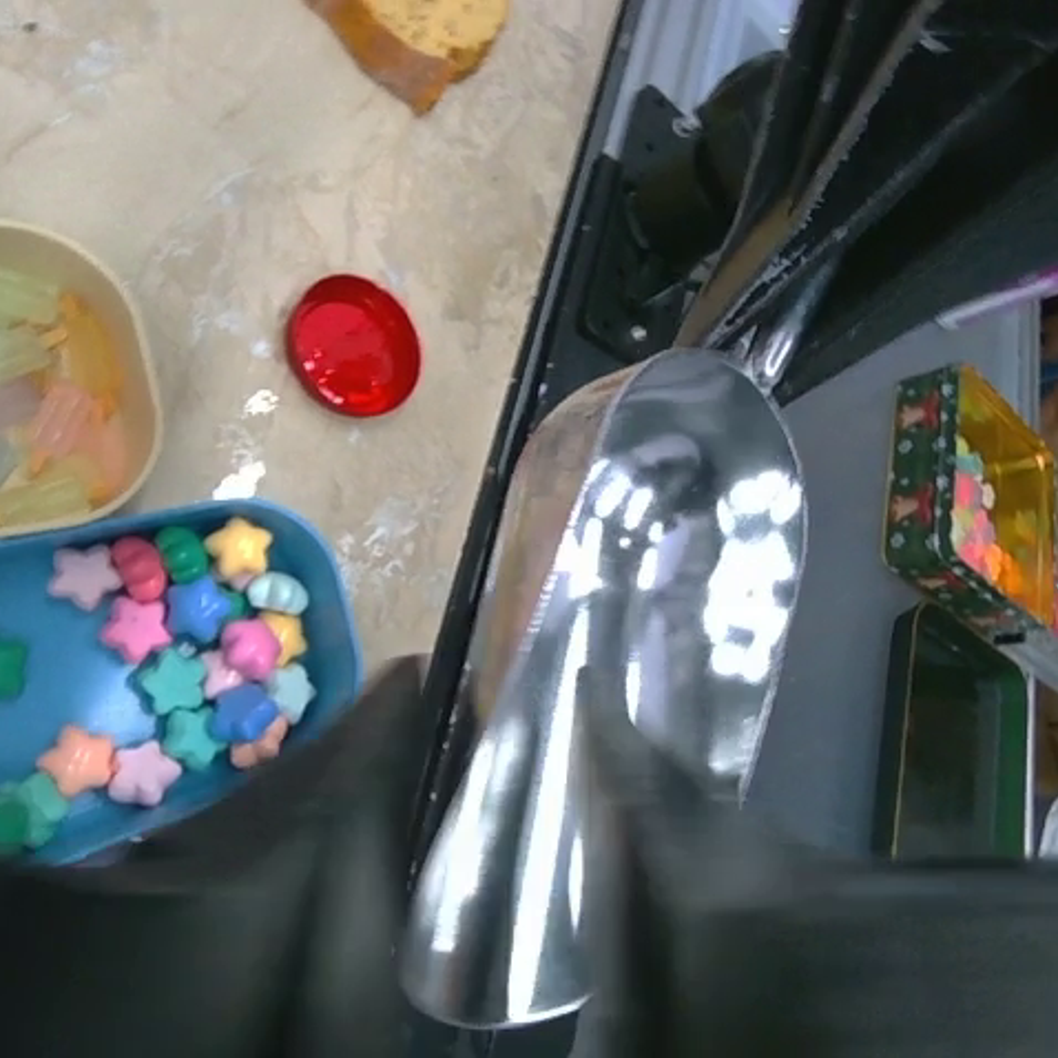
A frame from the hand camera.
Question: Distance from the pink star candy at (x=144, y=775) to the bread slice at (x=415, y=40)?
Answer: ~357 millimetres

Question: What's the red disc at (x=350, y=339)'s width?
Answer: ~64 millimetres

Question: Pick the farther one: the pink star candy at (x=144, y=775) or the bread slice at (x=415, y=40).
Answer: the bread slice

